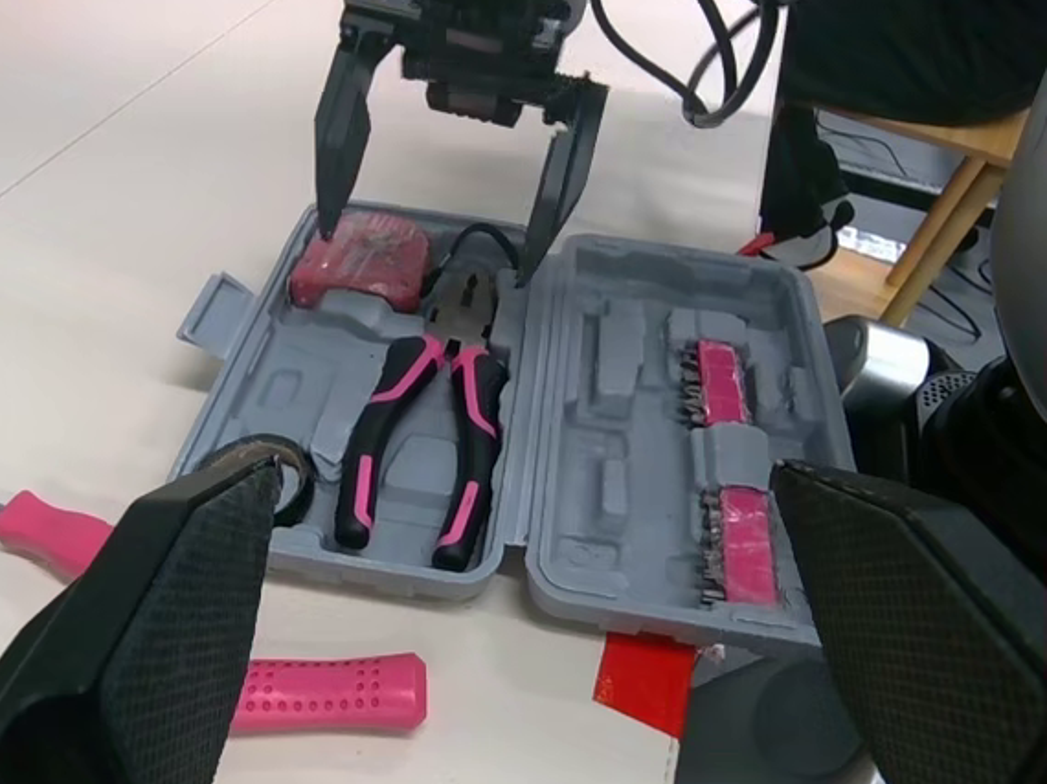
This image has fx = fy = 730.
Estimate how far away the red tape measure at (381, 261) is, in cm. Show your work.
Real span ≈ 6.1 cm
Edges: (301, 258), (431, 263)
Span in the image = √((431 - 301)² + (263 - 258)²) = 130 px
Distance = focal length × real span / span in the image = 730 × 6.1 / 130 = 34.3 cm
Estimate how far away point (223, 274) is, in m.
0.318
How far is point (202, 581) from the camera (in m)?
0.074
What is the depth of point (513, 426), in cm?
28.4
